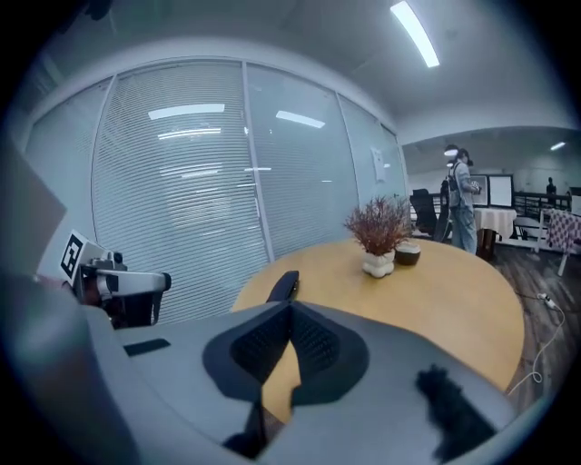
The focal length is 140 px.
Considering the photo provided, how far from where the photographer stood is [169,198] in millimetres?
590

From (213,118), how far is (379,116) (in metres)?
2.807

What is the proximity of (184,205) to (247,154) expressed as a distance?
0.497 m

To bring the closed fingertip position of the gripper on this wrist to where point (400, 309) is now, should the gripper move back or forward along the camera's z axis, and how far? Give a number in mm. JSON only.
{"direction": "forward", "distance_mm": 129}

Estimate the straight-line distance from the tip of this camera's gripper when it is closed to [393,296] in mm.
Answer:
335

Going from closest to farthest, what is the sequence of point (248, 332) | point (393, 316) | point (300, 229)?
1. point (248, 332)
2. point (393, 316)
3. point (300, 229)

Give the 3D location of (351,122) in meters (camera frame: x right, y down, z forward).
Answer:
(0.751, -1.368, 1.369)

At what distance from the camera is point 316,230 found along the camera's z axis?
112.8 centimetres

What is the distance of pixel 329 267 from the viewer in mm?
521

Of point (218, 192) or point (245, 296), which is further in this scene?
point (218, 192)

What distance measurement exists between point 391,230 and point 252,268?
0.782 m

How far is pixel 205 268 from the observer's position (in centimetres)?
69.7

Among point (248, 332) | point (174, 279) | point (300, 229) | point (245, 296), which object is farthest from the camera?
point (300, 229)

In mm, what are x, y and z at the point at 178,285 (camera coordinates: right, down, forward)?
(-635, 304, 611)

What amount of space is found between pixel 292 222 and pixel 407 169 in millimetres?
3524

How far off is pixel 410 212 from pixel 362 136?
214.0 cm

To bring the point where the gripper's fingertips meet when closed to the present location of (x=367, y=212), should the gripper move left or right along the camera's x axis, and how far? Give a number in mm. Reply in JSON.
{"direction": "right", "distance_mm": 211}

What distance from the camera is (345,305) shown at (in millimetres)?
301

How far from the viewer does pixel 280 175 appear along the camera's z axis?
3.073 ft

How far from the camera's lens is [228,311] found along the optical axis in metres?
0.758

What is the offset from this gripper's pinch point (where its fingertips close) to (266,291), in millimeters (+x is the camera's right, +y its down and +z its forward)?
(-76, 143, 319)

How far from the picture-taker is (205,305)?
688 mm

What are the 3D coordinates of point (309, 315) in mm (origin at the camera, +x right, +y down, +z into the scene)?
(11, 56, 82)

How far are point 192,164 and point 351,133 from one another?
5.467ft

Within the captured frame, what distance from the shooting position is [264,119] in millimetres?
844

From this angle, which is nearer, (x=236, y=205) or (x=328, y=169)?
(x=236, y=205)
